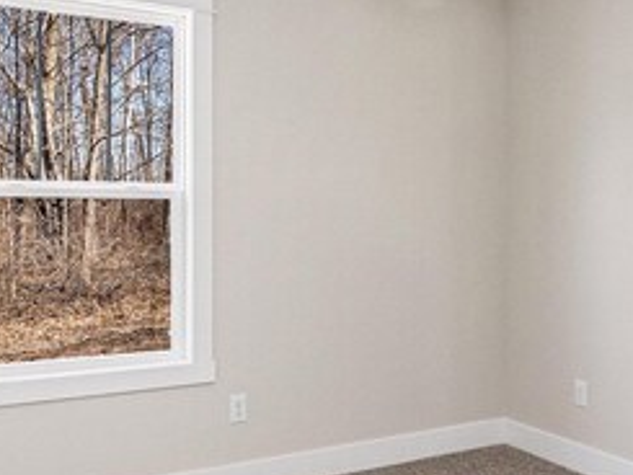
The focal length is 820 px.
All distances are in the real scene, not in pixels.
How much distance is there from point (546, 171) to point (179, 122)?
1.84m

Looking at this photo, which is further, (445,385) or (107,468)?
(445,385)

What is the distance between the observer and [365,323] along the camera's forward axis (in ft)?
13.3

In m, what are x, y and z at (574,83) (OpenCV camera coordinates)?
(1.27, -0.75, 3.92)

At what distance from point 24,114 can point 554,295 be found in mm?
2591

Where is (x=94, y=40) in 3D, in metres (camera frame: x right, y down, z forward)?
(-0.93, -0.83, 3.58)

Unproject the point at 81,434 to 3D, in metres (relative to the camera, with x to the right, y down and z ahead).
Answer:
(-0.95, 0.81, 3.45)

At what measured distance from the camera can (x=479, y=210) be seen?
436cm

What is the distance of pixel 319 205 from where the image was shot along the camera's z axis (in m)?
3.94

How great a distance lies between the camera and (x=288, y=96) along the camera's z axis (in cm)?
386

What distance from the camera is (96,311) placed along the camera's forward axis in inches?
142

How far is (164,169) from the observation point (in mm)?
3695

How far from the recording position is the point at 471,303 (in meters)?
4.34

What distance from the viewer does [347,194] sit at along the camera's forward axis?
4.01 metres

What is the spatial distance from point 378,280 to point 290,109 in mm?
950

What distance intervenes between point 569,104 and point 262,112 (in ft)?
4.95

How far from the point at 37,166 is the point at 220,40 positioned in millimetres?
954

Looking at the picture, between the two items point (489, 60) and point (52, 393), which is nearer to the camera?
point (52, 393)

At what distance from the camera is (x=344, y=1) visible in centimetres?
399

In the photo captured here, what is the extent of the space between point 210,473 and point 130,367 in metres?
0.59

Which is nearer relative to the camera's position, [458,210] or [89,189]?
[89,189]
